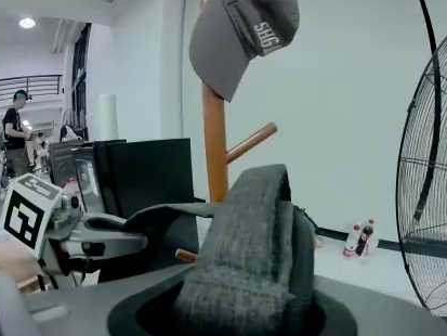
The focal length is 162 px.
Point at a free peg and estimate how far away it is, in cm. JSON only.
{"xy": [252, 143], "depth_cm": 24.1}
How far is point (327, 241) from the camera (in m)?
0.961
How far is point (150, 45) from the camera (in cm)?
101.6
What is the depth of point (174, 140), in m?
0.611
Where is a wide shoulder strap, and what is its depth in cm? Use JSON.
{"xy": [248, 239], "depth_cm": 7.6}
